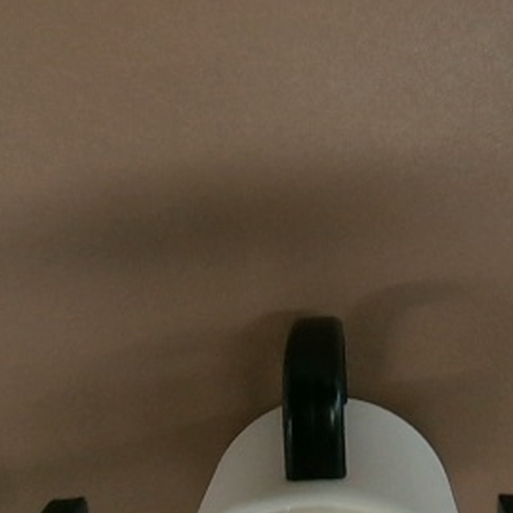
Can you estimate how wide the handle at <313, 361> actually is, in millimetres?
16 millimetres wide.

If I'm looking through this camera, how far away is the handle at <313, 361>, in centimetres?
19.9 centimetres, roughly.

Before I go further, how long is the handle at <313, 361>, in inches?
Approximately 1.9 inches.

